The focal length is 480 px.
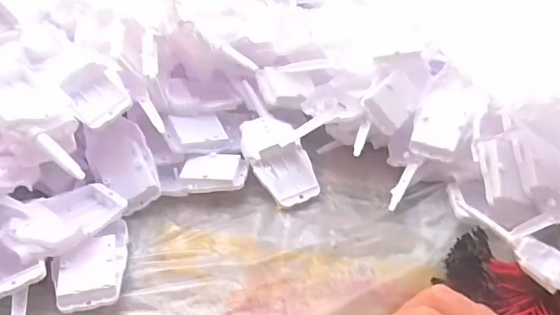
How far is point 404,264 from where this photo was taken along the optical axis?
17.77 inches

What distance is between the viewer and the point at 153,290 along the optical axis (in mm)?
428

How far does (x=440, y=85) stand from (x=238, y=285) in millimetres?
311

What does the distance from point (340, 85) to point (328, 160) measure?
0.288 ft

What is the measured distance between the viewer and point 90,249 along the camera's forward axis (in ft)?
1.41

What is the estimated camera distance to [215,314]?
1.348 feet

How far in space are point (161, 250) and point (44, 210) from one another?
11.0cm

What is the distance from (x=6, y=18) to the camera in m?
0.61

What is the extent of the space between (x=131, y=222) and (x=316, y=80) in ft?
0.90

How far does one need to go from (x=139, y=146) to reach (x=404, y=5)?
330mm

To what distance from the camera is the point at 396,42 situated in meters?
0.55

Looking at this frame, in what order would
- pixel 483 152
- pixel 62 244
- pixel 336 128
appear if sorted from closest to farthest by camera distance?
pixel 62 244, pixel 483 152, pixel 336 128

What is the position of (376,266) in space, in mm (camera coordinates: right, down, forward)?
(90, 102, 453)

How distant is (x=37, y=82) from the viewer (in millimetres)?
488

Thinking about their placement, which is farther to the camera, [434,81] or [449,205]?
[434,81]

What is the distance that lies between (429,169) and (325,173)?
0.368ft

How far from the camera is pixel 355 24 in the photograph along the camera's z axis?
0.56 m

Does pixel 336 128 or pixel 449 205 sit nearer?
pixel 449 205

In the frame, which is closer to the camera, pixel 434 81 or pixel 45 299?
pixel 45 299

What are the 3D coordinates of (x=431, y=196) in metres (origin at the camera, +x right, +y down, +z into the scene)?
(0.160, 0.041, 0.510)

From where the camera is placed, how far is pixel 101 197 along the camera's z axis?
0.48 metres

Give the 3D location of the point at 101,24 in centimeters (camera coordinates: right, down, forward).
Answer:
(-21.2, -15.7, 57.5)

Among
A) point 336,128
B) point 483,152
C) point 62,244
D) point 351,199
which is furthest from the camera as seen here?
point 336,128
